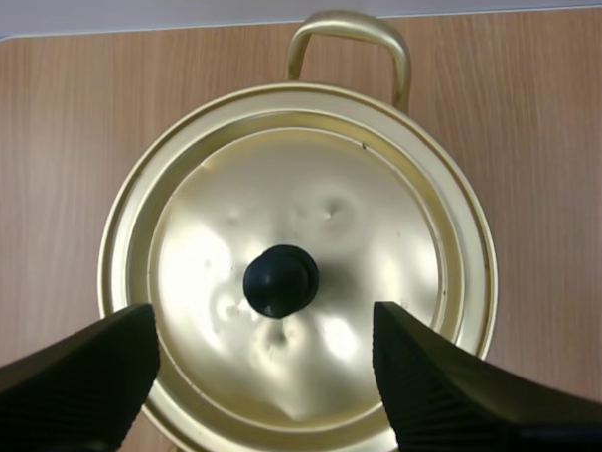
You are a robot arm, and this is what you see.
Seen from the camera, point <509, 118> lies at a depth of 8.6 in.
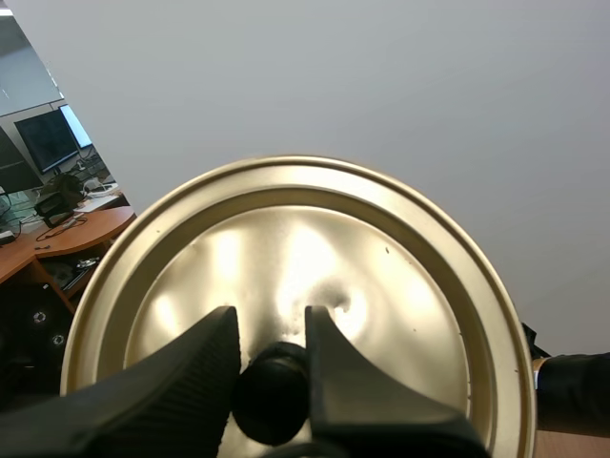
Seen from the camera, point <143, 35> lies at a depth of 18.0 in.
